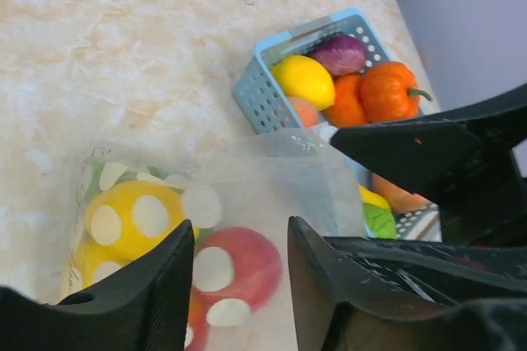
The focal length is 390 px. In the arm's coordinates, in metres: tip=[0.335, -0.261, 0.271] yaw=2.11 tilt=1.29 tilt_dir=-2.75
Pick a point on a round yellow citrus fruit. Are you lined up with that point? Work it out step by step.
Round yellow citrus fruit: pixel (300, 74)
Spot straight below the gripper: (120, 289)
Offset right in the image: about 0.173 m
Offset up in the image: about 0.256 m
Image right, in the arm's axes = (cos(yaw), sin(yaw)) = (cos(2.11), sin(2.11)) = (-0.513, 0.858)
Image up, in the arm's axes = (-sin(yaw), cos(yaw)) = (-0.858, -0.513)
Move = offset right * image right + offset up * image up = 0.173 * (-0.513, 0.858) + 0.256 * (-0.858, -0.513) = (-0.308, 0.017) m
New position = tip + move = (0.335, -0.261) + (-0.308, 0.017) = (0.027, -0.244) m
Length of the move = sqrt((-0.308)^2 + 0.017^2) = 0.308 m
Lined up (within 0.02 m)? 0.308 >= 0.02, so no
